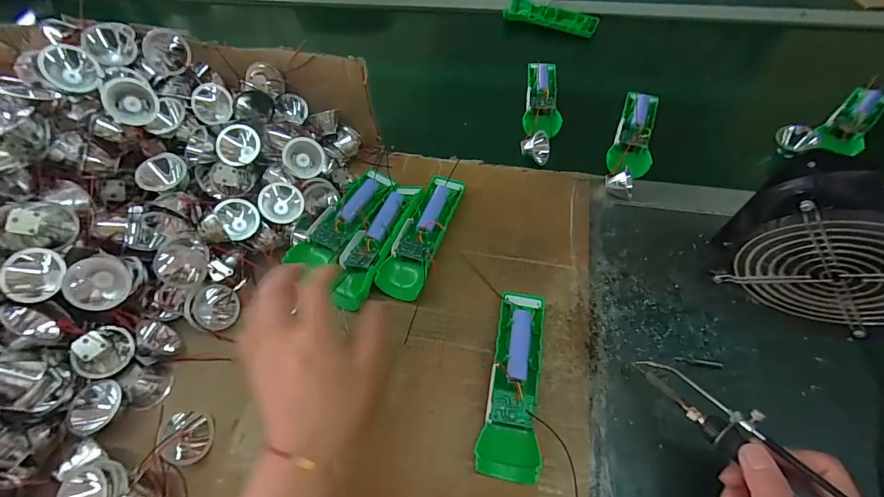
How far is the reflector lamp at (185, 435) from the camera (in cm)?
33.5
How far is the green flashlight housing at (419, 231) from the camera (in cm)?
43.7
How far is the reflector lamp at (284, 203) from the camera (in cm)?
42.3
